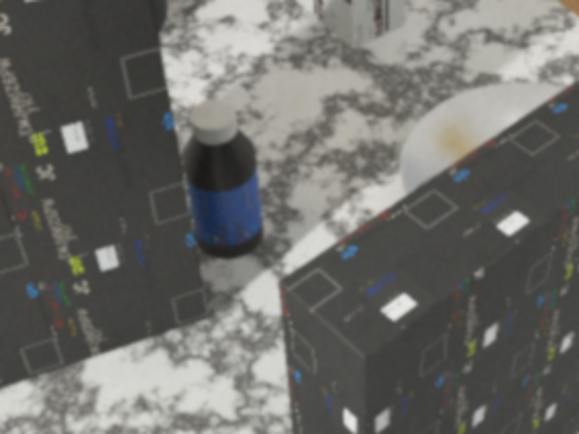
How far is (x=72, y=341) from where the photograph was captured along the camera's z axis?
2.308 feet

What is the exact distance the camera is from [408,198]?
458mm

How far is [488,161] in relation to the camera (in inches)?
18.54

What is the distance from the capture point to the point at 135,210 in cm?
64.4

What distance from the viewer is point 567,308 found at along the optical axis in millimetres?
521

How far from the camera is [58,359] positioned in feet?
2.332
